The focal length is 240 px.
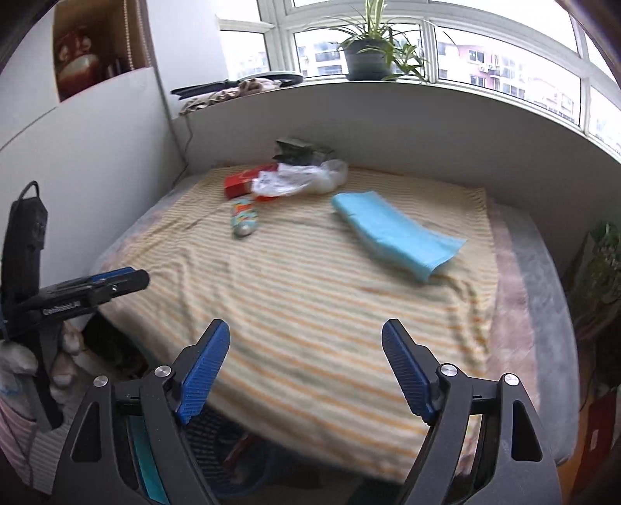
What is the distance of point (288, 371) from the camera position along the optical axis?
0.556 feet

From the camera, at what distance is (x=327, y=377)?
0.530 ft

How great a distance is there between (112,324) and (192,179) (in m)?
0.420

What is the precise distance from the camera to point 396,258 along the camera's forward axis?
22.4 centimetres

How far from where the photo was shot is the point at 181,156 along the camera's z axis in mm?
604

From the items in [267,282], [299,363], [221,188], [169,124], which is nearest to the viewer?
[299,363]

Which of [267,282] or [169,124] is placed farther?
[169,124]

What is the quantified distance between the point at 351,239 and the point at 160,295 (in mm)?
238

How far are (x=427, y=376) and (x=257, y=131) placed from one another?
1.731 feet

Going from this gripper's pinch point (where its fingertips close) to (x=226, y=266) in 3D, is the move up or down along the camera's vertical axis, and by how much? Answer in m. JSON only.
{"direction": "up", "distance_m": 0.027}

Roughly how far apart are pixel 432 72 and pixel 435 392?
3.744 feet

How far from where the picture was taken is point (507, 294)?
0.585 feet

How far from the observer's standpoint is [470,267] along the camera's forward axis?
0.209m

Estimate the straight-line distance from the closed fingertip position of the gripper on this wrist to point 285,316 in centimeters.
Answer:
8.2

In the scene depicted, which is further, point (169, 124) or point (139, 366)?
point (139, 366)

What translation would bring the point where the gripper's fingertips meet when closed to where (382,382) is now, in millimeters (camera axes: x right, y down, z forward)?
(55, 54, 22)

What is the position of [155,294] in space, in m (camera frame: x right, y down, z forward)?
(-0.183, 0.044, 0.248)

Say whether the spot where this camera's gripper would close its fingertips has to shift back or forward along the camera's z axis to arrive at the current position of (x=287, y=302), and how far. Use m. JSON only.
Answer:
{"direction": "forward", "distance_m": 0.090}

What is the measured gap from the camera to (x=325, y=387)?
0.514ft

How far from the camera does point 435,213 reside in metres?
0.287

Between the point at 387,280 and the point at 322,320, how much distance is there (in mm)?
75

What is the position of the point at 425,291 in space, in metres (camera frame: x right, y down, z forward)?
(0.112, 0.031, 0.202)

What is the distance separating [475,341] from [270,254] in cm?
23.0

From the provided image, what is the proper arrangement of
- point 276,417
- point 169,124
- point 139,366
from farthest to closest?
point 139,366 → point 169,124 → point 276,417

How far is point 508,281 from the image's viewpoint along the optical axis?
0.618 feet

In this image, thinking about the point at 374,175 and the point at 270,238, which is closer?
the point at 270,238

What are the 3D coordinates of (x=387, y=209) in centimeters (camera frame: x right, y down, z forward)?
(10.6, -6.4, 29.5)
